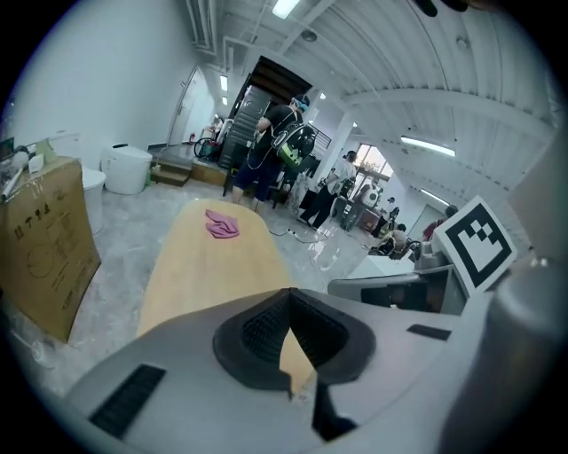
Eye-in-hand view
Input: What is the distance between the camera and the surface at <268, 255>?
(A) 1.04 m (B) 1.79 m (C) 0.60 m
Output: (C) 0.60 m
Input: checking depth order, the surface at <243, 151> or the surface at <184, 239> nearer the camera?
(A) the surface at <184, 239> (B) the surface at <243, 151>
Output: (A) the surface at <184, 239>
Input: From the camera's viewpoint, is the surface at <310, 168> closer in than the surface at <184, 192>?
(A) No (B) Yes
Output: (A) No
